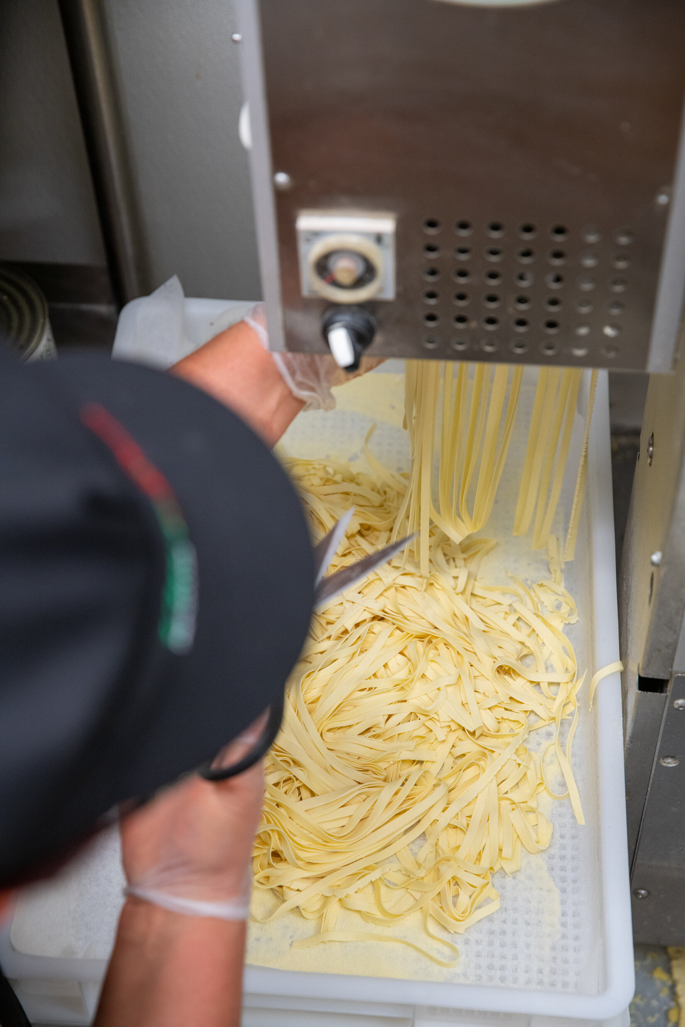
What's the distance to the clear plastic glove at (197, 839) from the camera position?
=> 33.4 inches
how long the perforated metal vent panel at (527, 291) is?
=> 4.9 inches
